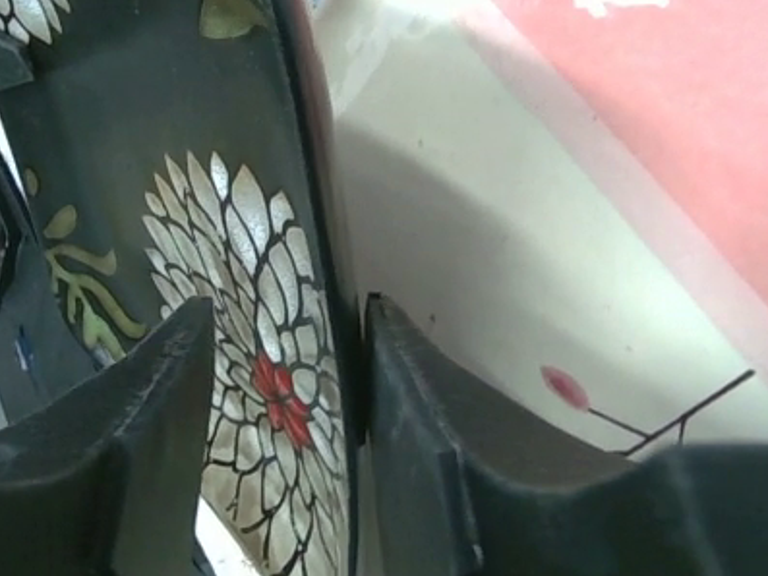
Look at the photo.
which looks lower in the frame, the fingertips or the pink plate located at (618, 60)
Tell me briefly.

The fingertips are lower in the frame.

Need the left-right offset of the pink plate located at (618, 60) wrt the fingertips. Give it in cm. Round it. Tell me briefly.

Something like 7 cm to the right.

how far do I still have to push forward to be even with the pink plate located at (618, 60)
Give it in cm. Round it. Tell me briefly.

Looks like 5 cm.

